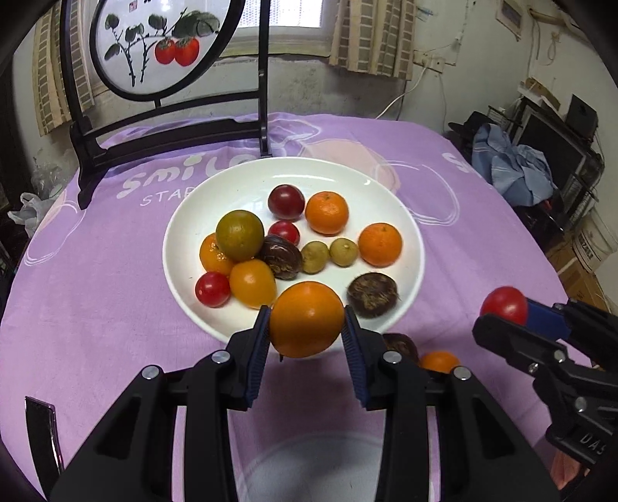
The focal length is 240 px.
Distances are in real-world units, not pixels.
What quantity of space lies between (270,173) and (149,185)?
19.0 cm

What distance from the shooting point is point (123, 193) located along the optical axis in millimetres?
281

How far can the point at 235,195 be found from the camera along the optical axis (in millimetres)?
271

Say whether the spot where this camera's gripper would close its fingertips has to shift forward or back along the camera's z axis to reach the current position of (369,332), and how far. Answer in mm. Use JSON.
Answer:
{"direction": "back", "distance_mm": 37}

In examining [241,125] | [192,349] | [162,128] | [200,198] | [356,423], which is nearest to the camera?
[356,423]

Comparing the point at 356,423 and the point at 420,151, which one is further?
the point at 420,151

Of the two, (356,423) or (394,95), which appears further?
(394,95)

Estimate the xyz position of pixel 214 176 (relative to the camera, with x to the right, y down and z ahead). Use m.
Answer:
(-0.110, -0.094, 0.262)

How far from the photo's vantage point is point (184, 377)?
0.071 meters

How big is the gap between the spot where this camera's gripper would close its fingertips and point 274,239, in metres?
0.078

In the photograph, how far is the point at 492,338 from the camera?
81 millimetres

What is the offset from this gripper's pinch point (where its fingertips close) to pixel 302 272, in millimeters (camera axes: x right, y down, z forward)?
(-3, -18, 87)

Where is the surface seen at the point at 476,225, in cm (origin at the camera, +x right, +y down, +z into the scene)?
(25.1, -4.2, 28.1)

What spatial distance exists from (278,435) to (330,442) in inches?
1.49

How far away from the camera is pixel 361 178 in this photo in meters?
0.285

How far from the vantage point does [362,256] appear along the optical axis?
0.223 m

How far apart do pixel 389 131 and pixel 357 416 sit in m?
0.498

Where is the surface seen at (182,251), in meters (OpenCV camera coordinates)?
(-0.118, -0.003, 0.206)

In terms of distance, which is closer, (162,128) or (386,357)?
(386,357)

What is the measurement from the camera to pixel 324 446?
5.10 inches

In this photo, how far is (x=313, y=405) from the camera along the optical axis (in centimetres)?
15.0

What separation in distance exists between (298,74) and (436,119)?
0.737 meters

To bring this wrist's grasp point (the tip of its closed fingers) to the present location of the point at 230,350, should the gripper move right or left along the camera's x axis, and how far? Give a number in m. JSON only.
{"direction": "left", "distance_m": 0.030}

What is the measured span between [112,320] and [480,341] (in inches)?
11.24

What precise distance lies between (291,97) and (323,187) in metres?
0.784

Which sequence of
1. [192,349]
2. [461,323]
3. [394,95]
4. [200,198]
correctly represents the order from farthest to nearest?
[394,95] → [200,198] → [461,323] → [192,349]

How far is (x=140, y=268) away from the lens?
208 millimetres
